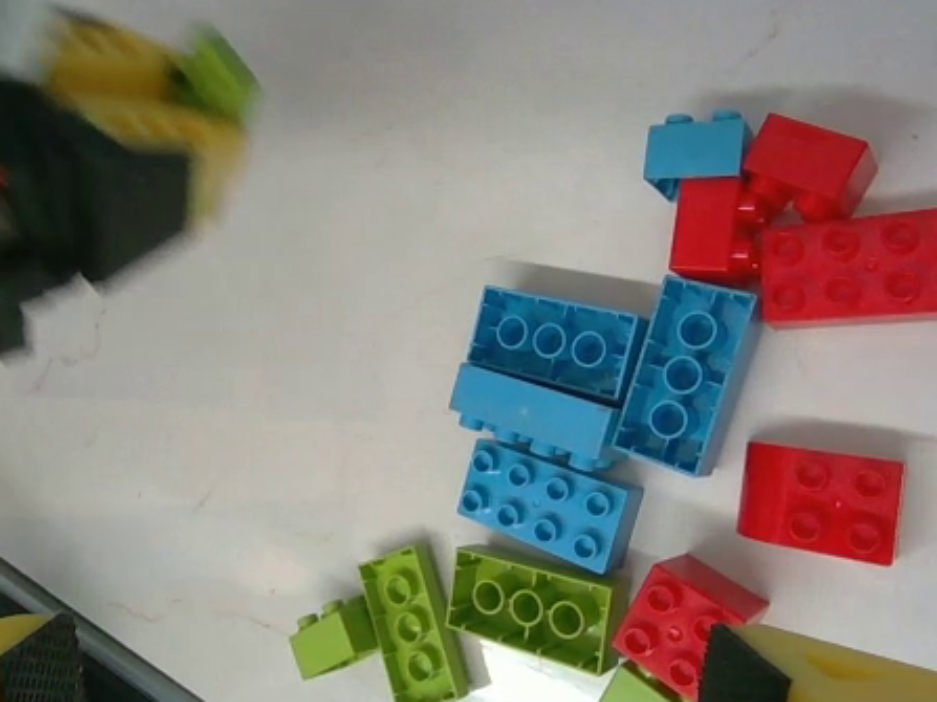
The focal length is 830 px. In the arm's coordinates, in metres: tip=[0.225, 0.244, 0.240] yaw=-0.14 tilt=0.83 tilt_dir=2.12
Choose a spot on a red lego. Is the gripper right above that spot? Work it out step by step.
Red lego: pixel (824, 501)
Spot straight below the gripper: (759, 545)
Error right in the image: about 0.020 m
Error up in the image: about 0.015 m
Image right, in the arm's axes = (cos(yaw), sin(yaw)) = (cos(-0.14), sin(-0.14)) = (0.990, -0.140)
Image up, in the arm's axes = (-sin(yaw), cos(yaw)) = (0.140, 0.990)
Move = error right * image right + error up * image up = 0.020 * (0.990, -0.140) + 0.015 * (0.140, 0.990) = (0.022, 0.012) m
Goal = tip + move = (0.225, 0.244) + (0.022, 0.012) = (0.247, 0.256) m
Distance to move = sqrt(0.022^2 + 0.012^2) = 0.025 m
Lined up (within 0.02 m)? 0.025 >= 0.02, so no
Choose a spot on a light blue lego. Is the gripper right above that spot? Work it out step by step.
Light blue lego: pixel (707, 327)
Spot straight below the gripper: (759, 545)
Error right in the image: about -0.013 m
Error up in the image: about 0.073 m
Image right, in the arm's axes = (cos(yaw), sin(yaw)) = (cos(-0.14), sin(-0.14)) = (0.990, -0.140)
Image up, in the arm's axes = (-sin(yaw), cos(yaw)) = (0.140, 0.990)
Move = error right * image right + error up * image up = -0.013 * (0.990, -0.140) + 0.073 * (0.140, 0.990) = (-0.003, 0.074) m
Goal = tip + move = (0.225, 0.244) + (-0.003, 0.074) = (0.222, 0.318) m
Distance to move = sqrt((-0.003)^2 + 0.074^2) = 0.074 m
Lined up (within 0.02 m)? 0.074 >= 0.02, so no
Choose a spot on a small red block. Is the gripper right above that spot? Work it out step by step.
Small red block: pixel (814, 166)
Spot straight below the gripper: (759, 545)
Error right in the image: about 0.025 m
Error up in the image: about 0.118 m
Image right, in the arm's axes = (cos(yaw), sin(yaw)) = (cos(-0.14), sin(-0.14)) = (0.990, -0.140)
Image up, in the arm's axes = (-sin(yaw), cos(yaw)) = (0.140, 0.990)
Move = error right * image right + error up * image up = 0.025 * (0.990, -0.140) + 0.118 * (0.140, 0.990) = (0.041, 0.113) m
Goal = tip + move = (0.225, 0.244) + (0.041, 0.113) = (0.266, 0.357) m
Distance to move = sqrt(0.041^2 + 0.113^2) = 0.120 m
Lined up (within 0.02 m)? 0.120 >= 0.02, so no
